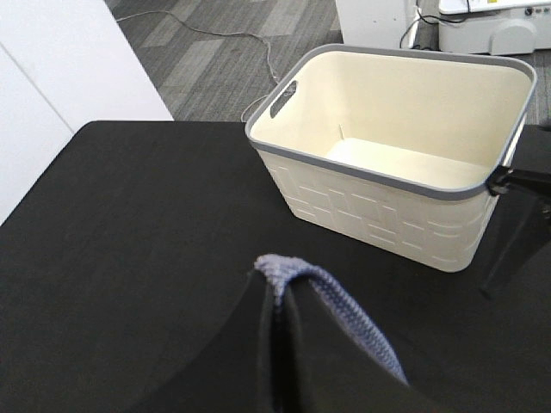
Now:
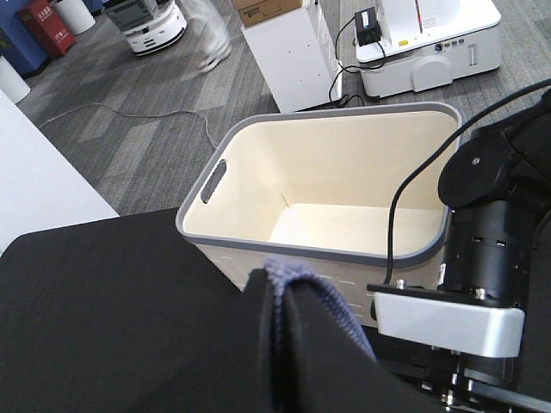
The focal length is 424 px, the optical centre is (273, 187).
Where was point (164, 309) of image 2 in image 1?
[216, 206]
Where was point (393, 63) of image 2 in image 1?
[476, 20]
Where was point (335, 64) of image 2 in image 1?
[413, 11]
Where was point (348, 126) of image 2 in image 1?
[422, 70]
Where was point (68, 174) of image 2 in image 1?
[137, 73]
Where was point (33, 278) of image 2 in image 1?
[101, 159]
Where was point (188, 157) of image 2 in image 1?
[245, 81]
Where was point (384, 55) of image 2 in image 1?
[468, 10]
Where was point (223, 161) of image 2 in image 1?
[295, 82]
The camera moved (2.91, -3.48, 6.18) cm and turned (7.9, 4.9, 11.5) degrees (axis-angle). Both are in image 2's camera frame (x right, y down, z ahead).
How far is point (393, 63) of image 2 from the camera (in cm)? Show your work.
Match in image 1: (476, 20)
Lens distortion: small
Without the rotation = (476, 20) rotated by (-7.9, -4.9, -11.5) degrees = (397, 58)
Disparity in y = 58 - 63 = -5 px, too small to triangulate
Estimated depth: about 209.7 cm
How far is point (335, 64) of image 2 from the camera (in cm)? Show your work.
Match in image 1: (413, 11)
Lens distortion: small
Without the rotation = (413, 11) rotated by (-7.9, -4.9, -11.5) degrees = (339, 60)
Disparity in x = 339 - 335 = 4 px, too small to triangulate
Estimated depth: about 242.2 cm
